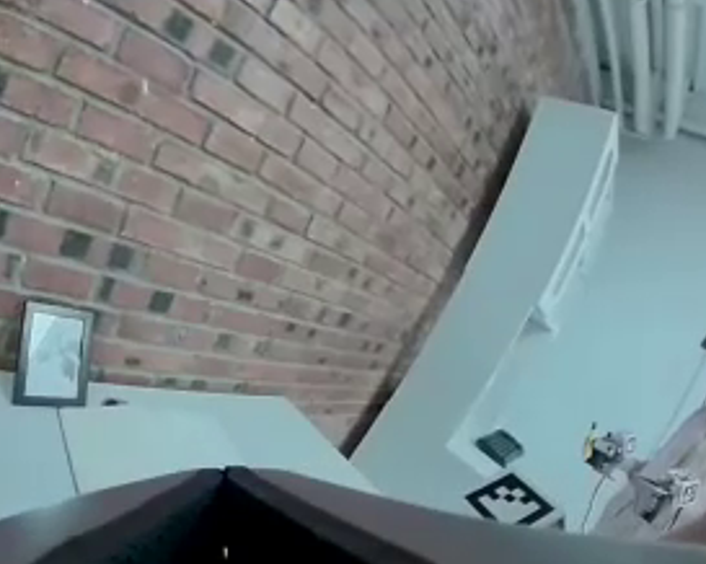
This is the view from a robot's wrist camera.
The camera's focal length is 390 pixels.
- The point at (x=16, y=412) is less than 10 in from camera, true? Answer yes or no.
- No.
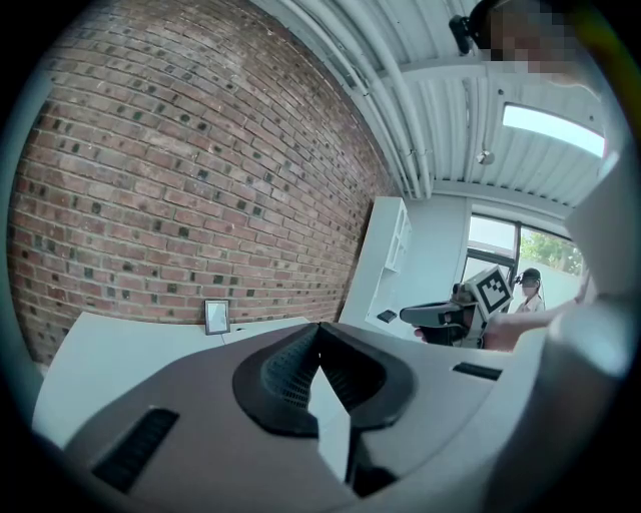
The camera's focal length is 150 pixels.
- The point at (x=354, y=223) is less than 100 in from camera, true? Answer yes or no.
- Yes.
